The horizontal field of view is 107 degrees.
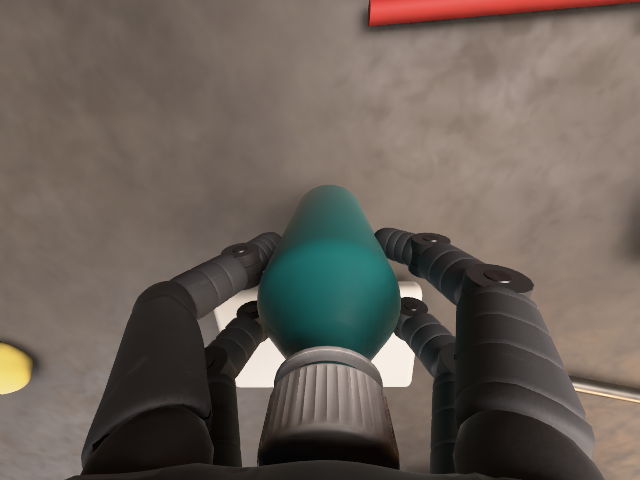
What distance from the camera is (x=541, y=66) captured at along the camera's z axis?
0.668 ft

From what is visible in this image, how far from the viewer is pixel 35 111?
0.233 metres

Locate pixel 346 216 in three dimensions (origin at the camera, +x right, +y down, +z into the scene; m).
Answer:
(0.013, -0.012, 0.118)

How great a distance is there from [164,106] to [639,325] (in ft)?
1.997

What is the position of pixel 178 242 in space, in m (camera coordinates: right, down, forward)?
(-0.168, 0.003, 0.281)

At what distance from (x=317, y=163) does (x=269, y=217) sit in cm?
7.9

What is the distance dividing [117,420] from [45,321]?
47.4 cm

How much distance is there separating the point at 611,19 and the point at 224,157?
0.349m

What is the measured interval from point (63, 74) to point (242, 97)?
16.7 cm

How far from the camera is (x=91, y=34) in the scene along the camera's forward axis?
0.680 feet

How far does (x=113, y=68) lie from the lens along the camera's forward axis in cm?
21.6

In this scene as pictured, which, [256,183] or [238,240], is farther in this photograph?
[238,240]

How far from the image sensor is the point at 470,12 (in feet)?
0.600

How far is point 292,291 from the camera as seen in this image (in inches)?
3.10

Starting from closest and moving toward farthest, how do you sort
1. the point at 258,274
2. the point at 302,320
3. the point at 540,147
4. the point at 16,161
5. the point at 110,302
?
the point at 302,320 < the point at 258,274 < the point at 540,147 < the point at 16,161 < the point at 110,302

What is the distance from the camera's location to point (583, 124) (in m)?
0.219

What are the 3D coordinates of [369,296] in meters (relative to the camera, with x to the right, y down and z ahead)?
(0.016, 0.019, 0.078)

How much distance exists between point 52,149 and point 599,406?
793 mm

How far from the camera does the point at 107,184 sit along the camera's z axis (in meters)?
0.258

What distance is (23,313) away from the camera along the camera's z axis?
1.092 ft

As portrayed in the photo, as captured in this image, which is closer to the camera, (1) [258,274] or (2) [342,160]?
(1) [258,274]

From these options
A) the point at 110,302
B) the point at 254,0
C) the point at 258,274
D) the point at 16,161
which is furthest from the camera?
the point at 110,302

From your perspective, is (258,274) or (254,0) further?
(254,0)
